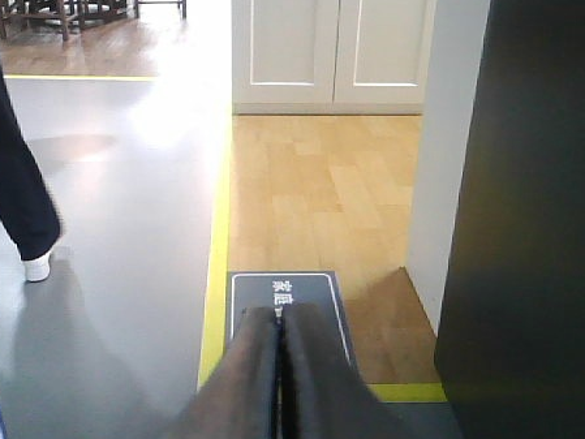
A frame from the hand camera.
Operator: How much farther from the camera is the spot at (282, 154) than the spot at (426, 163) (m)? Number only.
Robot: 0.98
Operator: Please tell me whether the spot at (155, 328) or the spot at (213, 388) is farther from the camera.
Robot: spot at (155, 328)
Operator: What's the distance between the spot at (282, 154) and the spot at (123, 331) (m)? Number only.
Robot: 1.28
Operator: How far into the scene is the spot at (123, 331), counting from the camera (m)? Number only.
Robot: 1.57
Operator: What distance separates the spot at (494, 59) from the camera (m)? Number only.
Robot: 1.14
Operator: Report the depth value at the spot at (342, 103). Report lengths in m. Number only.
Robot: 3.25
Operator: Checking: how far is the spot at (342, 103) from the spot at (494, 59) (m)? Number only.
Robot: 2.13
